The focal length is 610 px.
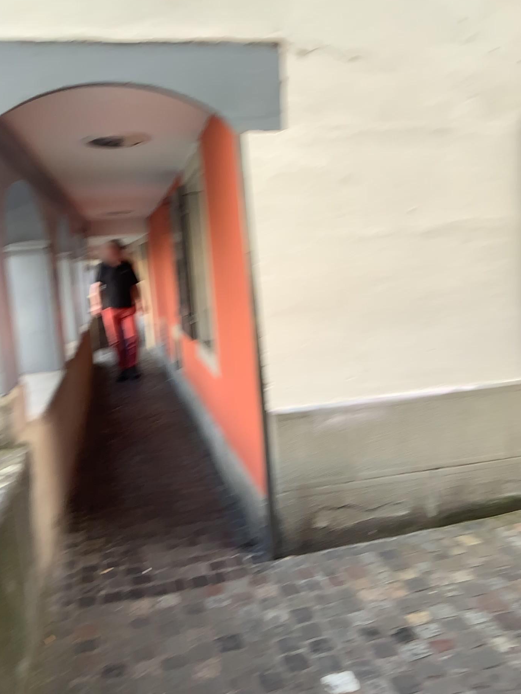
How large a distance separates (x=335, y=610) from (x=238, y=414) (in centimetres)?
116

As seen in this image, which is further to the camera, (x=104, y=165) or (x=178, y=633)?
(x=104, y=165)

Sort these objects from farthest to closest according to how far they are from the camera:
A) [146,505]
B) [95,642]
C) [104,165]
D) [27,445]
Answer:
[104,165] → [146,505] → [27,445] → [95,642]

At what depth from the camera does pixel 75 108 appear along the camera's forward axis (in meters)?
2.84

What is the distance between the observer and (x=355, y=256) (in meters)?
2.88

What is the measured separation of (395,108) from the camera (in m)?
2.84

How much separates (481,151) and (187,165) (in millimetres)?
2252

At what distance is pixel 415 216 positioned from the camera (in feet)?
9.60

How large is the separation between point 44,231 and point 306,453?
308 centimetres

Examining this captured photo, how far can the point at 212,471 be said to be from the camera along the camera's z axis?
4.18 metres

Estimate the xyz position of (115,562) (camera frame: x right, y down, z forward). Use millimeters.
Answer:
(-699, 1041, 2962)

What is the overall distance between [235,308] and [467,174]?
51.5 inches

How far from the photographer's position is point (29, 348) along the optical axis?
4.55 m

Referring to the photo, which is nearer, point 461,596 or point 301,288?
point 461,596

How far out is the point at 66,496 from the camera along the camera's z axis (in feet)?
12.3

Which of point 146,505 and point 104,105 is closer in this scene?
point 104,105

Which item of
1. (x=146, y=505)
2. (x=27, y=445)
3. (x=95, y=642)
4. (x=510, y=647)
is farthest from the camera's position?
(x=146, y=505)

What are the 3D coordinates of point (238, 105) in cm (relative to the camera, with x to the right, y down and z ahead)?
(-10, -107, 270)

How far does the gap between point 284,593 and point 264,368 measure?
3.22 ft

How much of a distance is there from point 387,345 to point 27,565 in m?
1.84

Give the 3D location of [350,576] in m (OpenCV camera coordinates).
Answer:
(0.39, 1.01, 2.69)

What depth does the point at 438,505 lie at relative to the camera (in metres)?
3.10

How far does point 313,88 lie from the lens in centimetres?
275
